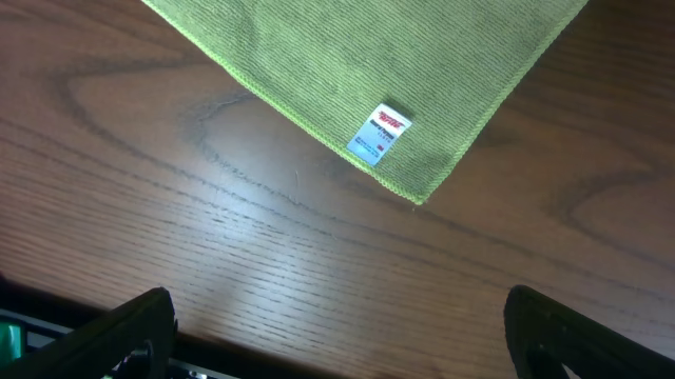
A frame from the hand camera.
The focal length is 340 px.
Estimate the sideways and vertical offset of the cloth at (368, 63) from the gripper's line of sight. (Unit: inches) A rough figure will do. 1 inch right, then 2 inches up
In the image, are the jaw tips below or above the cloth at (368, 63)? below
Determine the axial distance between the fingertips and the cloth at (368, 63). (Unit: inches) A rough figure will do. 5 inches
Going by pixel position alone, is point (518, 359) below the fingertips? yes
